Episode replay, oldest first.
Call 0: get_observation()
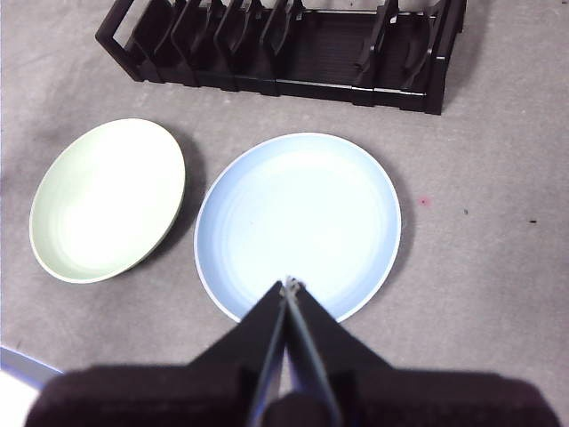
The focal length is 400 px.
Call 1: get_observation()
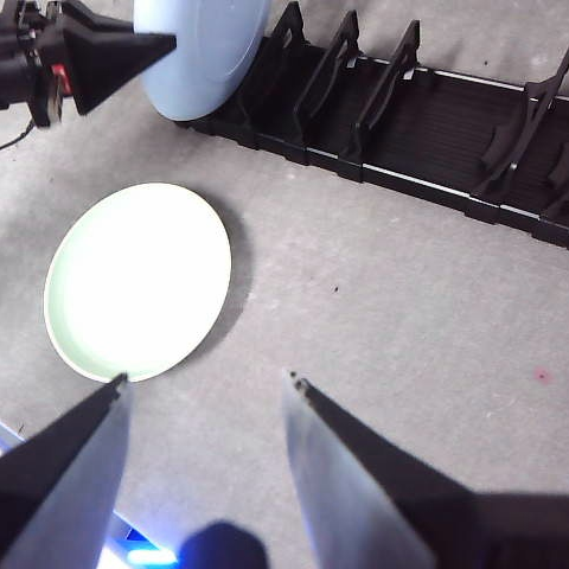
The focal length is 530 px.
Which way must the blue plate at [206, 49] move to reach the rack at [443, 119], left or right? right
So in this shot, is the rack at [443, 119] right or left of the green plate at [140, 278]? right
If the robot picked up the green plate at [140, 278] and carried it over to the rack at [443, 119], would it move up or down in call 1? up
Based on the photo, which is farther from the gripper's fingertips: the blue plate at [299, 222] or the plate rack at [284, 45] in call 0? the plate rack
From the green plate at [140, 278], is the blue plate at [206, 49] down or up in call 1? up
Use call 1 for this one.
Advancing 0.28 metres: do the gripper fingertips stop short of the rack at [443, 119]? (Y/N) Y
